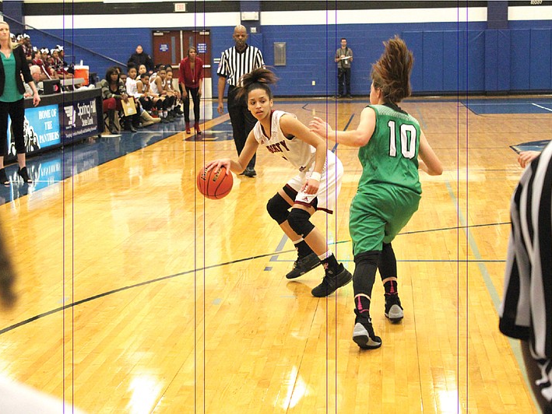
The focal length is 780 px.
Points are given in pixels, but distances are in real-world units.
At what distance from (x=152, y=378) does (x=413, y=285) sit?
5.97 feet

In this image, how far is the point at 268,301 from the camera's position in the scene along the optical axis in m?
4.18

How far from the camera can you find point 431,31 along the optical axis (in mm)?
20700

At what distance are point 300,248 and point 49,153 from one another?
22.1 ft

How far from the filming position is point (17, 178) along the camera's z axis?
8255 millimetres

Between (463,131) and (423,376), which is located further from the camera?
(463,131)

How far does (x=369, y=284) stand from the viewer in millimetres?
3516

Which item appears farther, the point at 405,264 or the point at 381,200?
the point at 405,264

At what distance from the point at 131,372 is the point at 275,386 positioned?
62 centimetres

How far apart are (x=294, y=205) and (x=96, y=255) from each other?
1.63 m

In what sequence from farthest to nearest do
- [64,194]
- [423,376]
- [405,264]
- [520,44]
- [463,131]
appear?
[520,44]
[463,131]
[64,194]
[405,264]
[423,376]

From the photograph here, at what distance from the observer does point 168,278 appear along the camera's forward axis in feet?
15.2

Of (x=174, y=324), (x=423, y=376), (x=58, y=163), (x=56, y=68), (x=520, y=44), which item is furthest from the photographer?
(x=520, y=44)

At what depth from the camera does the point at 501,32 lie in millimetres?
20941

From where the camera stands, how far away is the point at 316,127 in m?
3.40

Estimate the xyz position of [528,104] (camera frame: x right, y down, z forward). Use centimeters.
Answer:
(583, -237, 1791)

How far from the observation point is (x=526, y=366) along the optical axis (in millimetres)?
1029

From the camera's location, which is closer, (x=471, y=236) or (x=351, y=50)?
(x=471, y=236)

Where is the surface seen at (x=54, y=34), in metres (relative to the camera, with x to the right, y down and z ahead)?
(-6.34, -4.93, 22.20)

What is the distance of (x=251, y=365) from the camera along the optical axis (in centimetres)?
328

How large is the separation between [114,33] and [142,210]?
16.3 meters

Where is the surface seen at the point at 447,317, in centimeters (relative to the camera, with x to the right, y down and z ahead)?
(85, 55, 386)

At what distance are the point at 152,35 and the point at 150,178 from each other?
14.5 meters
